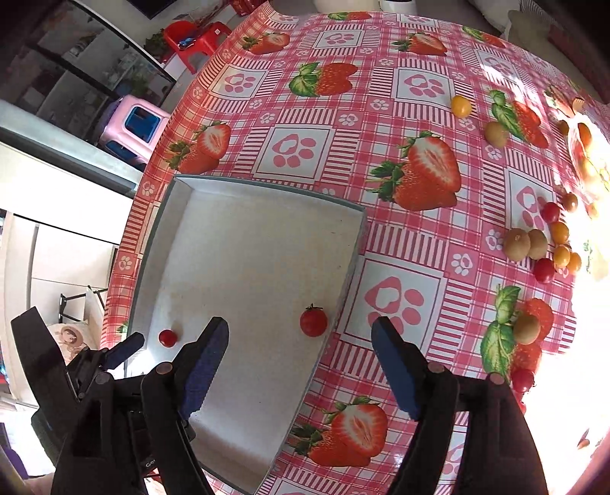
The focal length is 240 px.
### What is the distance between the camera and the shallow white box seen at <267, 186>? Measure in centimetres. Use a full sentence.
The camera is separated from the shallow white box seen at <267, 186> by 18.3 cm.

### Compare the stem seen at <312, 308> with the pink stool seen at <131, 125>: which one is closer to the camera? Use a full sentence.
In the depth comparison of the stem seen at <312, 308> and the pink stool seen at <131, 125>, the closer one is the stem.

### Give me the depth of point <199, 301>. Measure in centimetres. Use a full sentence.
The depth of point <199, 301> is 21.8 cm.

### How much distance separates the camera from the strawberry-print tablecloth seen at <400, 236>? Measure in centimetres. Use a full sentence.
The depth of the strawberry-print tablecloth seen at <400, 236> is 17.2 cm.

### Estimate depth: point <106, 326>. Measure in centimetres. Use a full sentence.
Seen from the camera, point <106, 326> lies at a depth of 20.5 cm.

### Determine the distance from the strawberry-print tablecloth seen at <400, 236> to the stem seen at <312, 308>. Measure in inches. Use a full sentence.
As the crow flies, the strawberry-print tablecloth seen at <400, 236> to the stem seen at <312, 308> is 3.5 in.

